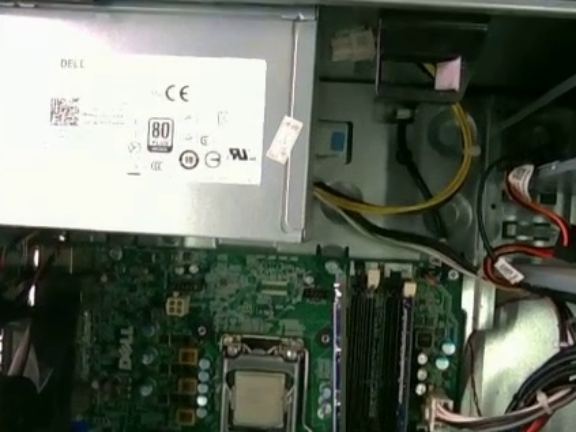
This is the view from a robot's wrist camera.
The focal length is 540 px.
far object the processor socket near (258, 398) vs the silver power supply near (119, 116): the processor socket
